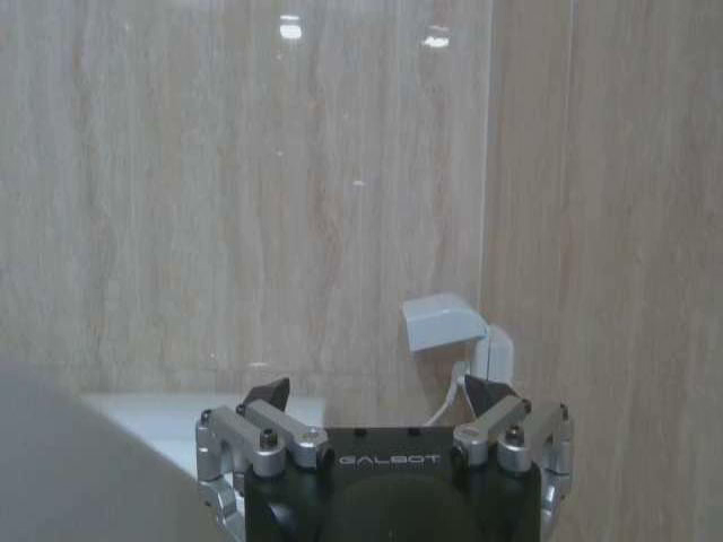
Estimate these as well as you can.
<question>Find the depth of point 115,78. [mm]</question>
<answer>594</answer>
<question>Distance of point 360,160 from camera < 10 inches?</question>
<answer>no</answer>
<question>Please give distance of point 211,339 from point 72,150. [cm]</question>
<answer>32.8</answer>
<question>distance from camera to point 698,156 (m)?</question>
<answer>0.233</answer>
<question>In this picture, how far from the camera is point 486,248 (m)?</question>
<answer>0.590</answer>
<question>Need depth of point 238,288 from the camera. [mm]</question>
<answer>612</answer>
